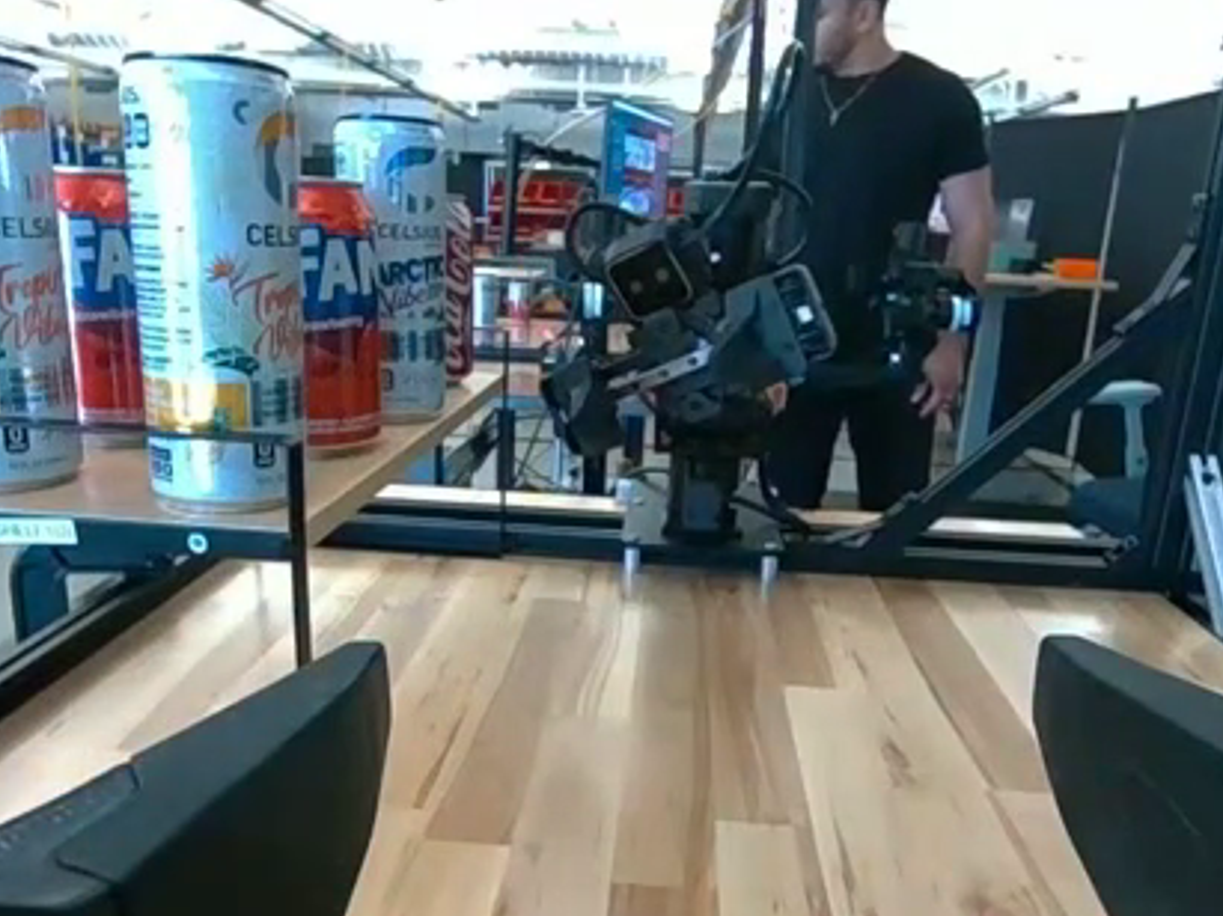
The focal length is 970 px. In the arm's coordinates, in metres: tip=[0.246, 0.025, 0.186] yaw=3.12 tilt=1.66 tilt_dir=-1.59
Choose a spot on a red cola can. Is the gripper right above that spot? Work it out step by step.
Red cola can: pixel (331, 206)
Where the gripper would land: below the picture
Error right in the picture ≈ -0.142 m
Error up in the picture ≈ 0.339 m
Picture right, in the arm's axes = (cos(yaw), sin(yaw)) = (cos(3.12), sin(3.12)) = (-1.000, 0.022)
Picture up, in the arm's axes = (-sin(yaw), cos(yaw)) = (-0.022, -1.000)
Move = error right × picture right + error up × picture up = -0.142 × (-1.000, 0.022) + 0.339 × (-0.022, -1.000) = (0.135, -0.342) m
New position = tip + move = (0.246, 0.025) + (0.135, -0.342) = (0.381, -0.317) m
Distance to move = √(0.135² + (-0.342)²) = 0.368 m
Lined up (within 0.02 m)? 0.368 ≥ 0.02, so no
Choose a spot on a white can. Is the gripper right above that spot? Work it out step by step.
White can: pixel (212, 168)
Where the gripper would land: below the picture
Error right in the picture ≈ -0.153 m
Error up in the picture ≈ 0.243 m
Picture right, in the arm's axes = (cos(yaw), sin(yaw)) = (cos(3.12), sin(3.12)) = (-1.000, 0.022)
Picture up, in the arm's axes = (-sin(yaw), cos(yaw)) = (-0.022, -1.000)
Move = error right × picture right + error up × picture up = -0.153 × (-1.000, 0.022) + 0.243 × (-0.022, -1.000) = (0.148, -0.246) m
New position = tip + move = (0.246, 0.025) + (0.148, -0.246) = (0.394, -0.221) m
Distance to move = √(0.148² + (-0.246)²) = 0.287 m
Lined up (within 0.02 m)? 0.287 ≥ 0.02, so no
